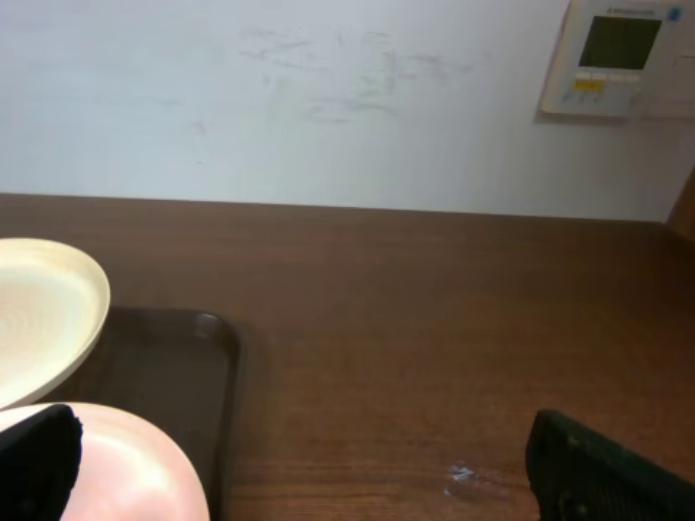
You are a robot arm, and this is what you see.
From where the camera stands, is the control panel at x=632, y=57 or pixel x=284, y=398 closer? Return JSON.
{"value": "pixel x=284, y=398"}
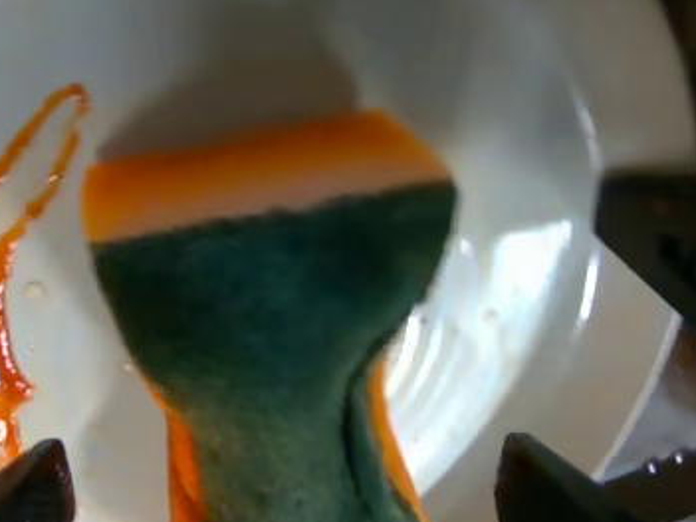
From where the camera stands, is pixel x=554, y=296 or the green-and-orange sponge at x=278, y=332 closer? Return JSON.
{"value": "green-and-orange sponge at x=278, y=332"}
